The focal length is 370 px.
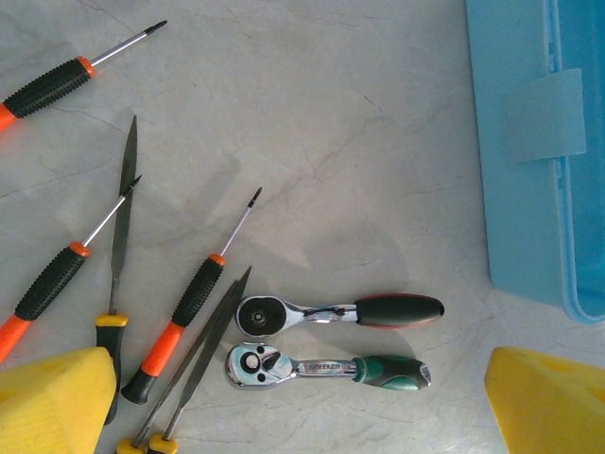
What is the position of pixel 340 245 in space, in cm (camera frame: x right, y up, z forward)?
(3.0, -1.2, 25.8)

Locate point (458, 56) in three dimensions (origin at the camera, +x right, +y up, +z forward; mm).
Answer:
(125, 133, 284)

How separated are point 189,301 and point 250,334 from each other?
0.135ft

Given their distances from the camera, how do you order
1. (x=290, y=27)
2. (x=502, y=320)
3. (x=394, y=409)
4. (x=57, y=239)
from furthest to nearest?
1. (x=502, y=320)
2. (x=394, y=409)
3. (x=290, y=27)
4. (x=57, y=239)

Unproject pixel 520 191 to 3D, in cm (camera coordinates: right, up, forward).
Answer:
(15.7, 2.6, 25.9)

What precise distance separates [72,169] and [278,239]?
126 mm

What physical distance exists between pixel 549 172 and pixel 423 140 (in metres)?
0.09

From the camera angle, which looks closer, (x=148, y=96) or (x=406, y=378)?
(x=148, y=96)

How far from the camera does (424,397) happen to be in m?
0.28

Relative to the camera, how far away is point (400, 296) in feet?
0.85

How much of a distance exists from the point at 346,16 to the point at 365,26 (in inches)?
0.60

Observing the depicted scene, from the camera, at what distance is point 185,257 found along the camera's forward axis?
0.743 feet

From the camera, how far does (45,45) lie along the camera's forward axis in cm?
20.0

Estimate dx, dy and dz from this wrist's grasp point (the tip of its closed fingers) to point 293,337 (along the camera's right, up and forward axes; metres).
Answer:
(-0.003, -0.038, 0.157)

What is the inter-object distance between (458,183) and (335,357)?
0.16 meters

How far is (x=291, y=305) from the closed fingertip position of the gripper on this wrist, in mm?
144

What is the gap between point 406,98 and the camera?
0.27 m

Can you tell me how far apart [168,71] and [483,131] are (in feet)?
0.75

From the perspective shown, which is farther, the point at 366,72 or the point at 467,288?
the point at 467,288

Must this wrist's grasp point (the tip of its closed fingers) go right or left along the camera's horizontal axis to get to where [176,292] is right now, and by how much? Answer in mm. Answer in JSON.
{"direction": "left", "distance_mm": 74}

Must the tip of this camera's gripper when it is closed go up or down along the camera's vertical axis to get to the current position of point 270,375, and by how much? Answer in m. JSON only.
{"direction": "down", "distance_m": 0.055}

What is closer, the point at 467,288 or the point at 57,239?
the point at 57,239

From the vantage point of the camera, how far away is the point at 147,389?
0.21 metres

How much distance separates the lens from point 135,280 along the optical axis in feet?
0.71

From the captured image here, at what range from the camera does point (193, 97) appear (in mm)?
225

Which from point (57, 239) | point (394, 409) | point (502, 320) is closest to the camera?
point (57, 239)

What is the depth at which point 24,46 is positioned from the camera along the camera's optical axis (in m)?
0.20
